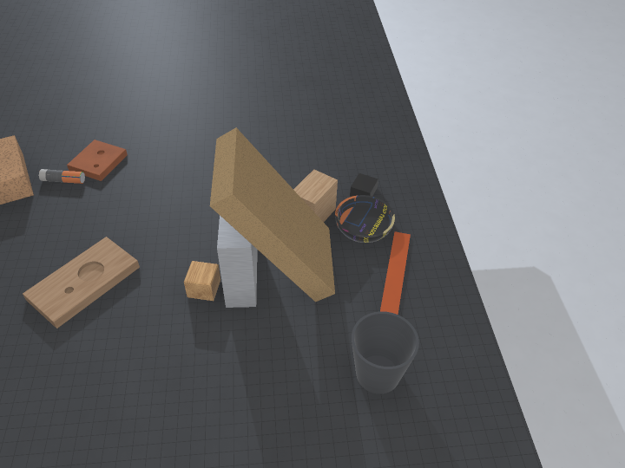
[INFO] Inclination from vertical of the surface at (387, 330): 9°
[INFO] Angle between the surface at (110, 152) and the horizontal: 0°
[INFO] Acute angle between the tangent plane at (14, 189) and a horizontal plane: 90°
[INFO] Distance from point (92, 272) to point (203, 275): 15.8 cm
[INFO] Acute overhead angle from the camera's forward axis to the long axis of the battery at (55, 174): 87°
